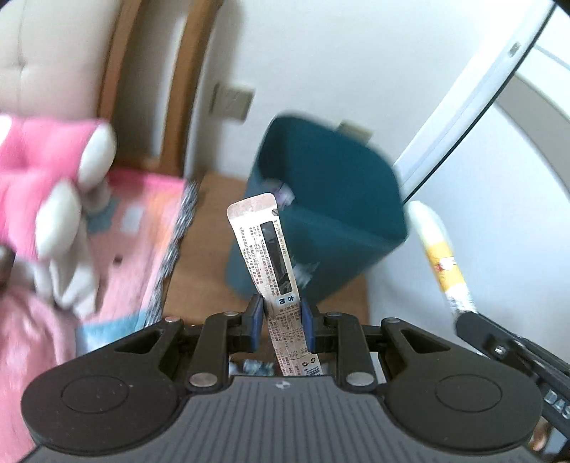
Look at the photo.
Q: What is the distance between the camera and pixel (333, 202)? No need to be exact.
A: 0.48 m.
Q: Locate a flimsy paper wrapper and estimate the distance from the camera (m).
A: (265, 245), 0.13 m
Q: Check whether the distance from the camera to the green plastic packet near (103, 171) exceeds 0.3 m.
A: I can't find the green plastic packet in this picture.
